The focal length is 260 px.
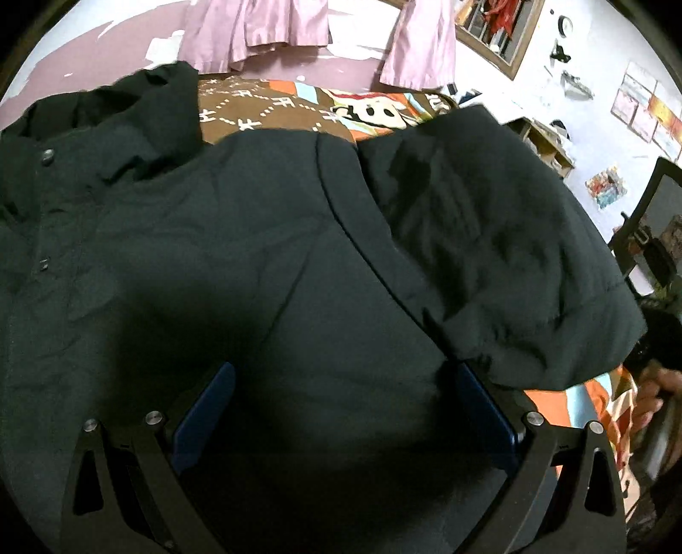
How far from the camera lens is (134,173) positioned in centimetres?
11.6

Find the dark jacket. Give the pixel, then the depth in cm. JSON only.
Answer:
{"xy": [213, 256], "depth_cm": 10.7}

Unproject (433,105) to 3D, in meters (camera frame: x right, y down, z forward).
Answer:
(0.333, -0.662, 0.743)

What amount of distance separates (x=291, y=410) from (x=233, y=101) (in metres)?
0.319

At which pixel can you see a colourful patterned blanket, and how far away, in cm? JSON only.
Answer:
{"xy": [273, 107], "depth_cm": 23.6}

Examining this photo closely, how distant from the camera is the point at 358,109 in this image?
0.613 m

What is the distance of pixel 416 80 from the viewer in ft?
2.474

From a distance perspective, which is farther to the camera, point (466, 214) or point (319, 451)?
point (466, 214)

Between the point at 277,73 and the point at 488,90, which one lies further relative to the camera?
the point at 488,90

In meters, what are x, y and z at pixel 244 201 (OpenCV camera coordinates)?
(-0.050, -0.044, 0.122)

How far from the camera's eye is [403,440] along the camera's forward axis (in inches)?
3.65

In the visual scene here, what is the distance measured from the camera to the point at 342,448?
0.089m

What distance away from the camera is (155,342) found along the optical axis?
0.295ft

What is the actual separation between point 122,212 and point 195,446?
0.419ft

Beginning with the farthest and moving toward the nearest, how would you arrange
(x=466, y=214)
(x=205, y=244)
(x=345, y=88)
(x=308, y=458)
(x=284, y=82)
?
(x=345, y=88), (x=284, y=82), (x=466, y=214), (x=205, y=244), (x=308, y=458)

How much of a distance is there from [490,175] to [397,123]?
62.8 centimetres

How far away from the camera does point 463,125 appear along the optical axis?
5.90 inches

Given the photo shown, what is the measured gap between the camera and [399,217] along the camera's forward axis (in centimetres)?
14.5

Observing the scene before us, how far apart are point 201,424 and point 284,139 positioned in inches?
6.74
